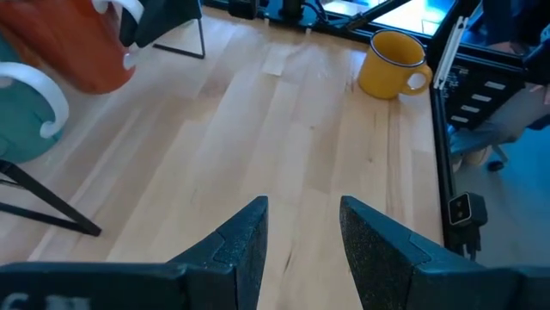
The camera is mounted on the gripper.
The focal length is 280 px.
Swiping the amber mug at (70, 34) toward the gripper: left or right, from the camera's view? Format: JSON

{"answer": "right"}

Does moving the amber mug at (70, 34) to the image centre require increasing its x-coordinate? Format: JSON

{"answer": "yes"}

Mirror this picture across its horizontal midline: is the teal mug at (33, 102) now right or left of centre? Format: JSON

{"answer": "left"}

Would a gripper entering from the left border of the photo reach the teal mug at (33, 102) sooner than one entering from the right border? Format: JSON

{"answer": "yes"}

